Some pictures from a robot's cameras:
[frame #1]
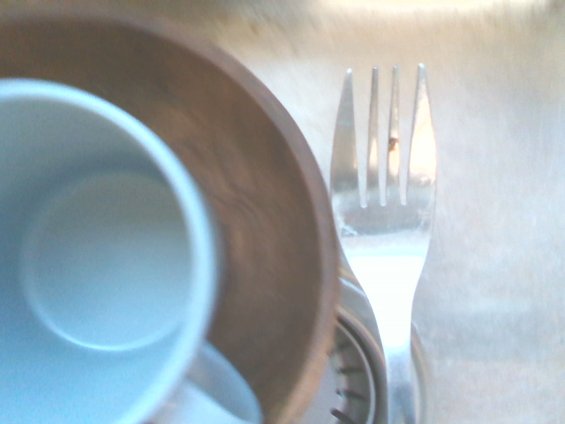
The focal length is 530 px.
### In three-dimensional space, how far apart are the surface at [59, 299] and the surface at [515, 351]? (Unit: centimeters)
approx. 18.1 cm

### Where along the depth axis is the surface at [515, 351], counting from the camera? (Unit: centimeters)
approx. 21.9 cm

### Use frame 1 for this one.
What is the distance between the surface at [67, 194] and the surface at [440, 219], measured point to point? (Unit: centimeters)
approx. 14.9 cm

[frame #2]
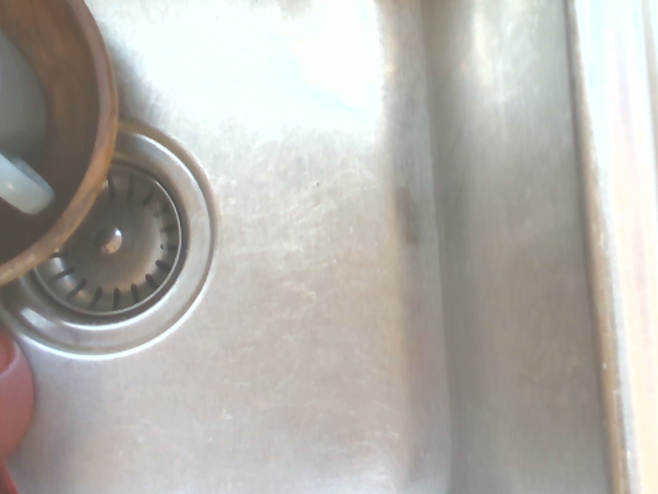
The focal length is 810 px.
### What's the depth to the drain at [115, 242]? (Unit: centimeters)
approx. 41.1 cm

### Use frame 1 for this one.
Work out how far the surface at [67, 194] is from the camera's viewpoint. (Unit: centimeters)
approx. 20.6 cm

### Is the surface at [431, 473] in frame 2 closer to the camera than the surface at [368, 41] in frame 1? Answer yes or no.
no

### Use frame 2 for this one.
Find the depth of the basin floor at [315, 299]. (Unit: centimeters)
approx. 41.2 cm

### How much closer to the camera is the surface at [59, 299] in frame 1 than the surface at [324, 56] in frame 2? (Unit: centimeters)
20.8 cm

